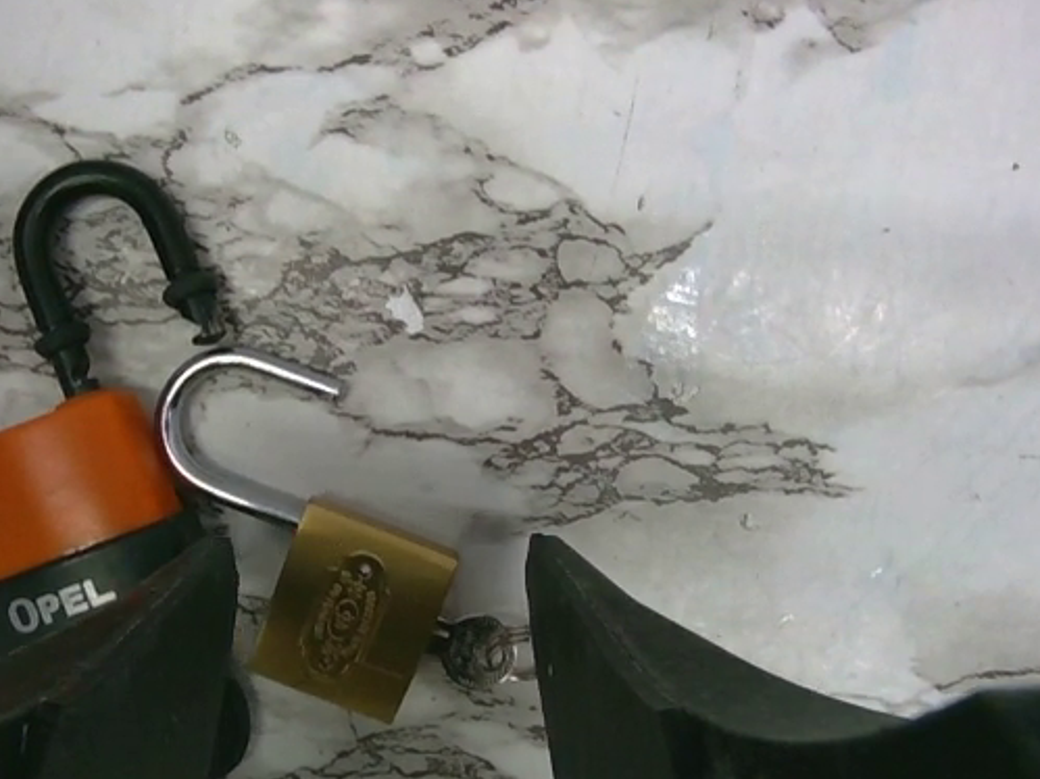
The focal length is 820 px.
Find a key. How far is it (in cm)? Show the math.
Location: (476, 650)
Endpoints: (477, 618), (487, 690)
Span in the image = √((487 − 477)² + (690 − 618)²) = 73 px
Physical span ≈ 1.6 cm
Distance = focal length × physical span ÷ span in the image = 820 × 1.6 ÷ 73 = 18.0 cm
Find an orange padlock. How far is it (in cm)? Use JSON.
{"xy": [55, 492], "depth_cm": 14.5}
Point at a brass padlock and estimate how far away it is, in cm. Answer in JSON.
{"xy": [353, 609], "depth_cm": 15.3}
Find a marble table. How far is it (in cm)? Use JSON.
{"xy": [826, 259], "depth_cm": 15.2}
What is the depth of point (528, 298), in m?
0.156
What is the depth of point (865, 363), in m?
0.155
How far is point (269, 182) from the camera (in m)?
0.154
